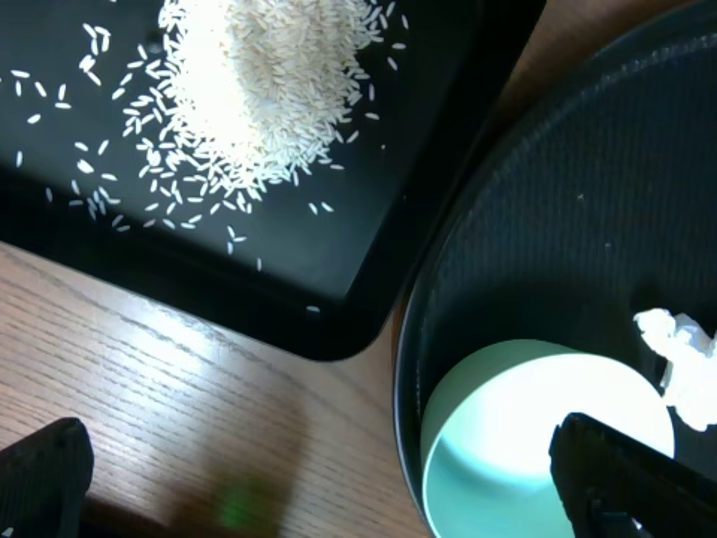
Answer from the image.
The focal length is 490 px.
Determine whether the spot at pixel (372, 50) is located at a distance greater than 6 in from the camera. Yes
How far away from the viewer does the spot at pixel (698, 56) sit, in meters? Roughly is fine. 0.24 m
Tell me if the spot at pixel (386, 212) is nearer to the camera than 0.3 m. Yes
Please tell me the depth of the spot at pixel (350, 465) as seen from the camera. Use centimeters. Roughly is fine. 27 cm
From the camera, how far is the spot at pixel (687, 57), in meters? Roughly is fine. 0.24 m
